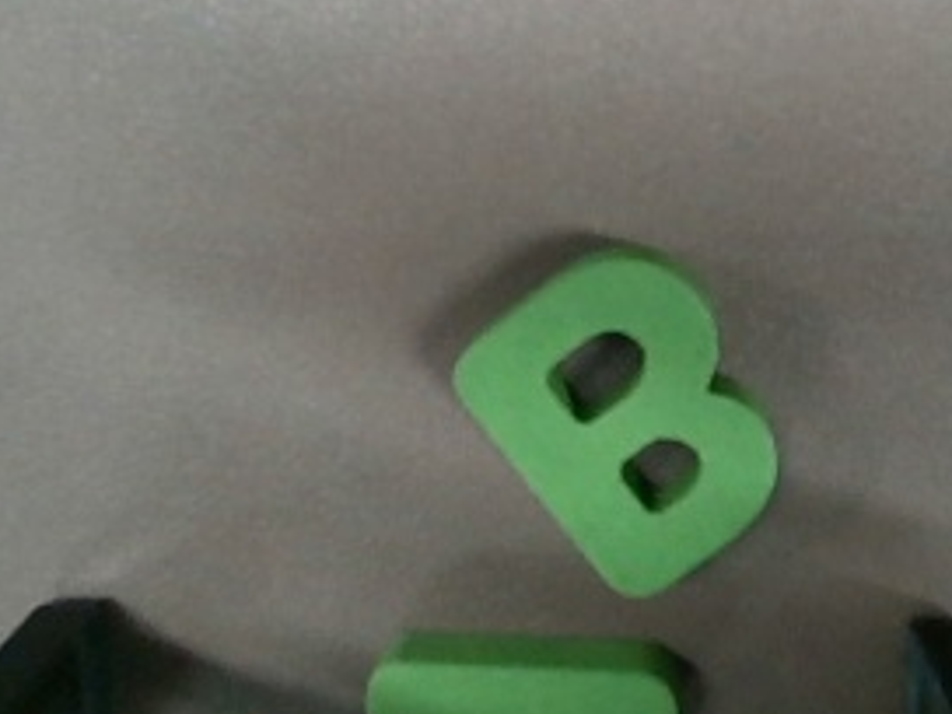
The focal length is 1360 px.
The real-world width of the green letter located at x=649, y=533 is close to 3.2 centimeters.
